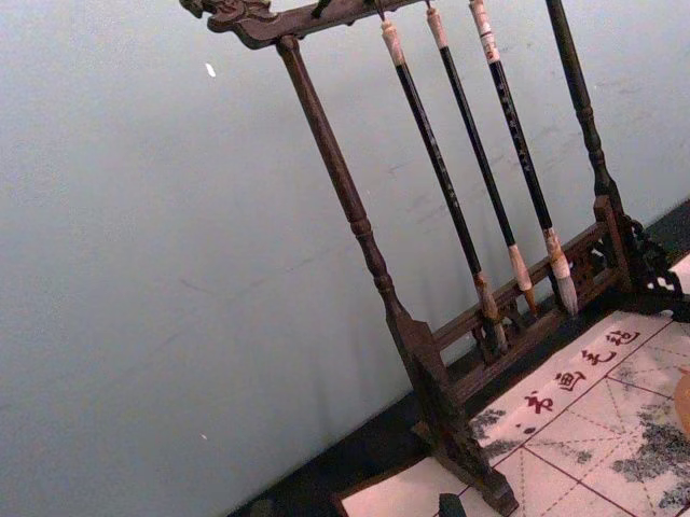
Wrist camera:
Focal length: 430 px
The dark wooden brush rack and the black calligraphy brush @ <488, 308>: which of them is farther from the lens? dark wooden brush rack
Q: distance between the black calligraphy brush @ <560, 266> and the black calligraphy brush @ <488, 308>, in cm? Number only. 6.7
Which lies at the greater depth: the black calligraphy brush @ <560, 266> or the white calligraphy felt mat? black calligraphy brush
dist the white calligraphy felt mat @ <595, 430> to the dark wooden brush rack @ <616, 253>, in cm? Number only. 15.2
